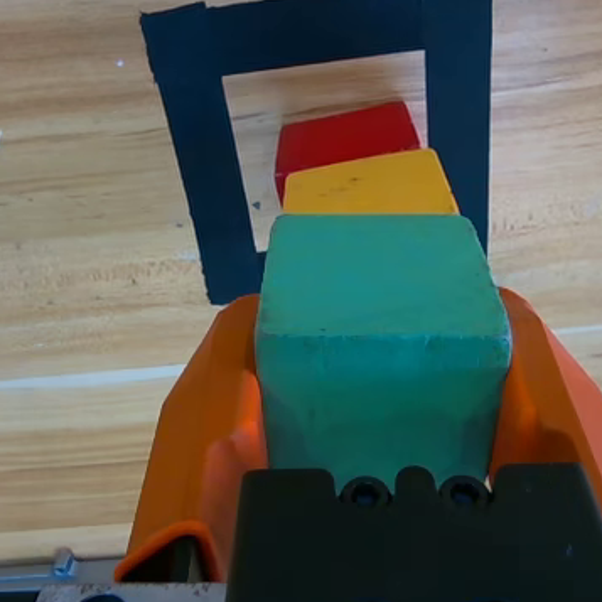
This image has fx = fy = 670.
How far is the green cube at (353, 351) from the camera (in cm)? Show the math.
Actual span ≈ 4.1 cm
Opposite edges: (257, 351), (510, 351)
Span in pixels = 510 − 257 = 253 px
Distance = focal length × actual span ÷ span in pixels = 670 × 4.1 ÷ 253 = 10.9 cm
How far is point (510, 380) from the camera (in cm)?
11.0
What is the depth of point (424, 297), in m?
0.115
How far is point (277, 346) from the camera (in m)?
0.109
